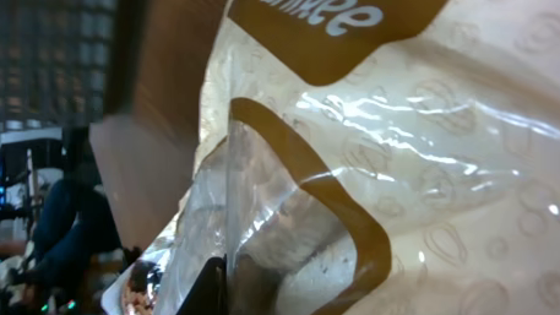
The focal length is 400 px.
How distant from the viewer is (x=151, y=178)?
1.486 ft

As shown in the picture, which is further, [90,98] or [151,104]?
[90,98]

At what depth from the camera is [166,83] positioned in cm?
40.9

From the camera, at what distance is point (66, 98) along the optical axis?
19.93 inches

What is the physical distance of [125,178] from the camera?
21.45 inches

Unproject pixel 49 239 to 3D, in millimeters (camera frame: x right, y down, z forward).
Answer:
(-1137, 406, 1910)

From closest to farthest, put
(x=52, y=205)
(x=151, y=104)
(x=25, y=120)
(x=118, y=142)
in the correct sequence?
(x=151, y=104)
(x=25, y=120)
(x=118, y=142)
(x=52, y=205)

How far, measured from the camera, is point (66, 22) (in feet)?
1.46

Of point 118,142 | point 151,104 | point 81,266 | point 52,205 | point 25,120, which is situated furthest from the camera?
point 52,205

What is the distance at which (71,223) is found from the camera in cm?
191.4

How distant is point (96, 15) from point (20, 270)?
1971 millimetres

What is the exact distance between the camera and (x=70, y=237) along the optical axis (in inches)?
70.25

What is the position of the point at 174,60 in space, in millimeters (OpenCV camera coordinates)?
(-105, -97, 387)

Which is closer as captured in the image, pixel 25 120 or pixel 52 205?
pixel 25 120

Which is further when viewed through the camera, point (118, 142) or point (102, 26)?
point (118, 142)

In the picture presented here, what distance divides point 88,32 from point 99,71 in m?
0.06

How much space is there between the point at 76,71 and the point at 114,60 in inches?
1.97

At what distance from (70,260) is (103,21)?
5.278 feet

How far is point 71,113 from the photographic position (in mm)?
525

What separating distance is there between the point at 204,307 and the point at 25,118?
0.53m

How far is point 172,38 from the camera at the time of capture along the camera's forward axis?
39.2 centimetres

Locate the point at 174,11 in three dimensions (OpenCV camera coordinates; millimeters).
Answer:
(-105, -146, 384)

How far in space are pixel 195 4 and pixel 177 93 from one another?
8.8cm
